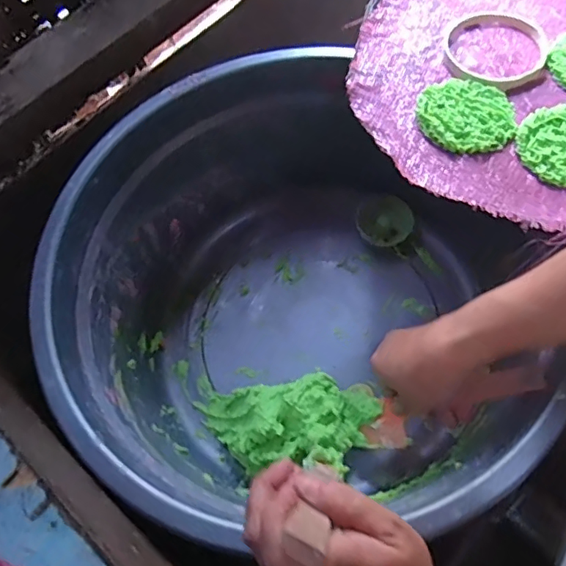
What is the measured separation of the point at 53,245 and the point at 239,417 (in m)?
0.222

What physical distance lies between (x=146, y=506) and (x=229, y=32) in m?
0.528

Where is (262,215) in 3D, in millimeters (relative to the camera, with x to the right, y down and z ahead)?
(-23, -76, 595)

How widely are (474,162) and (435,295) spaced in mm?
184

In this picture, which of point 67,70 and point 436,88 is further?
point 67,70

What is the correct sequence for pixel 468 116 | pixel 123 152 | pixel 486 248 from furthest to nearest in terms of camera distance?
pixel 486 248, pixel 123 152, pixel 468 116

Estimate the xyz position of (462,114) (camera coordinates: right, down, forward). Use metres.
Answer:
(0.144, -0.136, 0.415)

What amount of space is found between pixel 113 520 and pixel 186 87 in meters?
0.352

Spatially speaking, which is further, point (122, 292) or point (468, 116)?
point (122, 292)

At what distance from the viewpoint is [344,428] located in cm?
48.1

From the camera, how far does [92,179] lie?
1.490ft

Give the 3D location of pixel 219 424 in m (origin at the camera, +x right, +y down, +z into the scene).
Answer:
(-0.060, 0.136, 0.514)

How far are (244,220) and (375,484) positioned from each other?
0.306 meters

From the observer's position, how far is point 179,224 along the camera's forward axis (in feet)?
1.814

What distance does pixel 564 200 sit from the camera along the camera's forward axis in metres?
0.375

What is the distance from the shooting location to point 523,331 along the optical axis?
1.035ft

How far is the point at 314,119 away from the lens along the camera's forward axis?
52.5 cm

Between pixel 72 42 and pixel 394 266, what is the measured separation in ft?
1.337

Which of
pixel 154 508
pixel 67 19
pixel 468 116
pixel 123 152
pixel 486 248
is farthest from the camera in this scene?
pixel 67 19

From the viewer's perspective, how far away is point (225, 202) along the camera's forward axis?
1.868 ft

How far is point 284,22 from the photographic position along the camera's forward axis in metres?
0.614

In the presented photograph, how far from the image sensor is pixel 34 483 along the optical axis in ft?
0.906

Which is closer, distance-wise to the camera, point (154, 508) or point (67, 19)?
point (154, 508)
